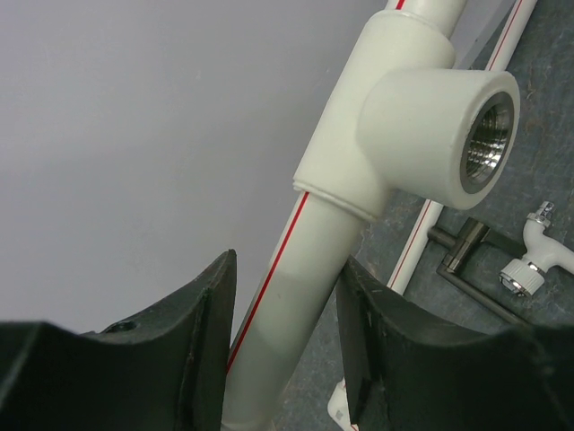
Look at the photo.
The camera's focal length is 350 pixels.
further back: the empty tee socket near column 421, row 117 or the spot at pixel column 330, row 215 ... spot at pixel column 330, row 215
larger camera distance the spot at pixel column 254, row 241 or the spot at pixel column 413, row 24 ... spot at pixel column 254, row 241
nearest to cam (the spot at pixel column 516, row 259|the spot at pixel column 375, row 364) ... spot at pixel column 375, row 364
depth to the spot at pixel column 452, row 86 (centimeters) ... 9.0
viewer distance to the spot at pixel column 496, row 170 (centimeters) ... 9.9
